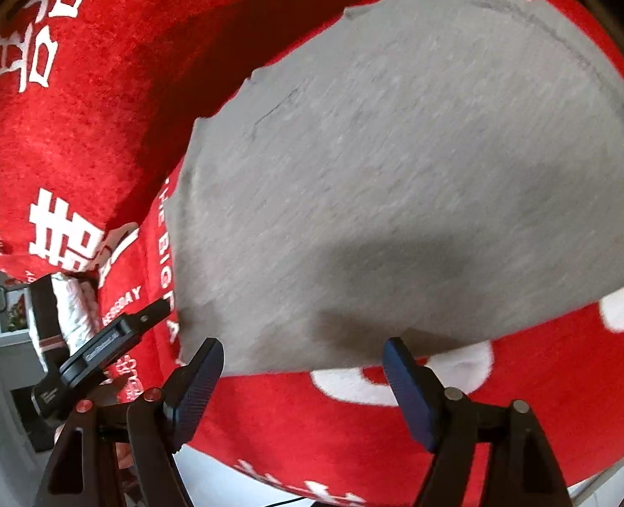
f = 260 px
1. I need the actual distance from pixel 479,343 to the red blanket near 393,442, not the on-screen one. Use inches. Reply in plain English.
Looks like 3.3 inches.
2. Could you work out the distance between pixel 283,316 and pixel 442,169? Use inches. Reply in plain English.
Estimated: 5.5 inches.
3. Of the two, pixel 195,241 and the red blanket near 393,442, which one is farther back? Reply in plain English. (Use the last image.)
Pixel 195,241, I'd say.
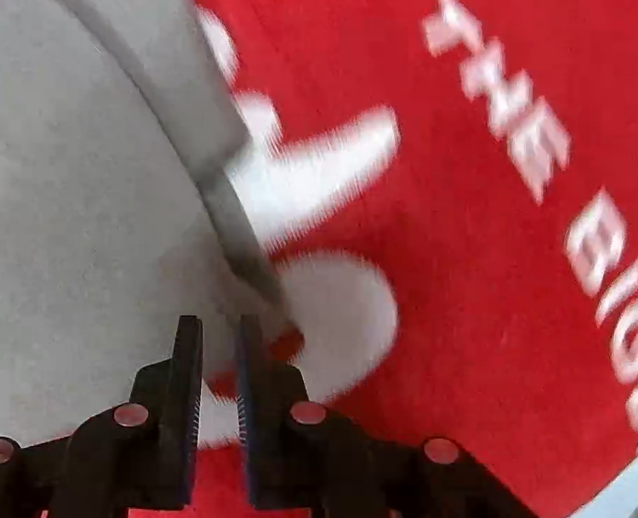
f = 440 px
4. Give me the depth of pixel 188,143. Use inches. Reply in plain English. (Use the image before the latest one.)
11.9 inches.
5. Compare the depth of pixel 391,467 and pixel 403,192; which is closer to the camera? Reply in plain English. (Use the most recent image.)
Pixel 391,467 is nearer the lens.
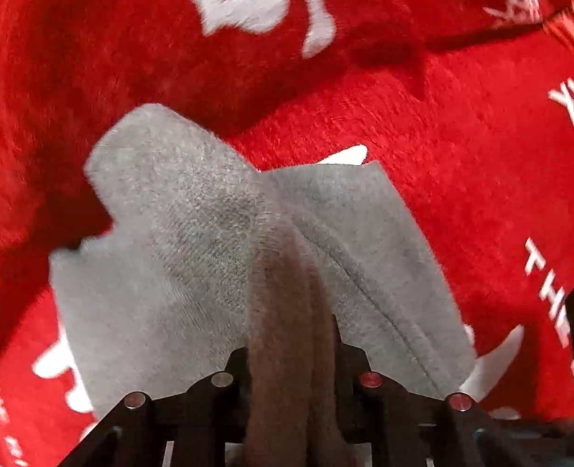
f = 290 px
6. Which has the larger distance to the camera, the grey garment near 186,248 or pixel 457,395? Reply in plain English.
Looks like the grey garment near 186,248.
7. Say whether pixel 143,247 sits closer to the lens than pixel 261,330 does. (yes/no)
No.
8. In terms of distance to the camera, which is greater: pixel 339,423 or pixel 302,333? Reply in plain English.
That would be pixel 302,333.
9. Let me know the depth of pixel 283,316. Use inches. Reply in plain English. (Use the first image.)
Pixel 283,316 sits about 7.0 inches away.
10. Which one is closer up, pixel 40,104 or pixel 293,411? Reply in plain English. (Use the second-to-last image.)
I'd say pixel 293,411.
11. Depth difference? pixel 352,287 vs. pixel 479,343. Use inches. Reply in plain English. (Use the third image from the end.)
Something like 1.5 inches.
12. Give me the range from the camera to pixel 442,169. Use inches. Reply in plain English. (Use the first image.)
Estimated at 4.9 inches.
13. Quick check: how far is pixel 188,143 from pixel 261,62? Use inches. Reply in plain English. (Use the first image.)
Just about 6.0 inches.
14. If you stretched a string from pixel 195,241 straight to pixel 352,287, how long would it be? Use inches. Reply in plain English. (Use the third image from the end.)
I get 6.9 inches.
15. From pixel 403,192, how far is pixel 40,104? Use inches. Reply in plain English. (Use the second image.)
Around 7.3 inches.
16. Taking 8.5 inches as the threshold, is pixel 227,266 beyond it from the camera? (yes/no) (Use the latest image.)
No.
